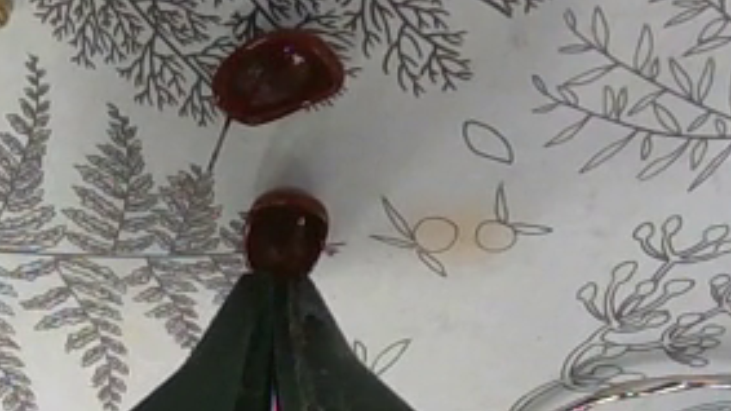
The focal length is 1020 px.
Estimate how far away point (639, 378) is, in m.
0.167
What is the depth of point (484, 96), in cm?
14.0
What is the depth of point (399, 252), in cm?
15.5
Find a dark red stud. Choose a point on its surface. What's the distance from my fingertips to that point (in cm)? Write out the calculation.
Where the fingertips would meet: pixel (278, 296), depth ≈ 14.9 cm
Dark red stud: pixel (282, 231), depth ≈ 14.9 cm
Forward = object depth − fingertip depth = 14.9 − 14.9 = 0.0 cm
Right of the fingertips ≈ 0.1 cm
Down from the fingertips ≈ -0.9 cm
Total distance = √(forward² + right² + down²) = √(0.0² + 0.1² + (-0.9)²) = 0.9 cm
